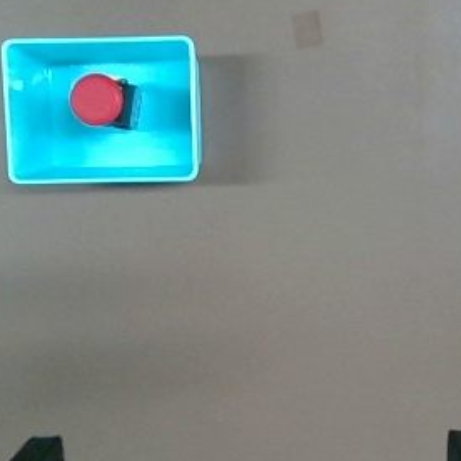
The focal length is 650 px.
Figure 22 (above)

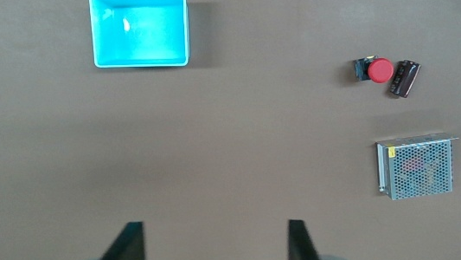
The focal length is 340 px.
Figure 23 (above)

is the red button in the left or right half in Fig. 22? Left
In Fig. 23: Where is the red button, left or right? Right
